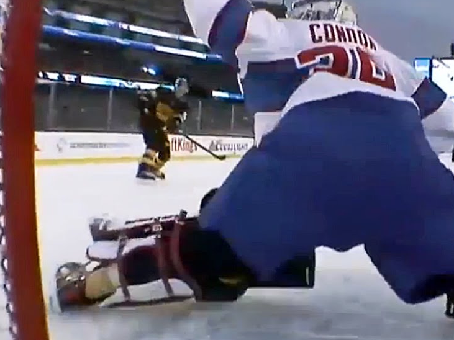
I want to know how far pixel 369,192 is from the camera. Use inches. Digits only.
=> 170.8
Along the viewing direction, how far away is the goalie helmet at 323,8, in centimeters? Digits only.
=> 484.6
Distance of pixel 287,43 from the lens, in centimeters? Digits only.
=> 450.3
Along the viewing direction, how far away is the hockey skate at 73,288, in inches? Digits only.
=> 180.6
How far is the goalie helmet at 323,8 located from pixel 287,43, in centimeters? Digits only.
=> 40.6
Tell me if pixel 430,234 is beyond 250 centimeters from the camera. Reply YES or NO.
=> YES
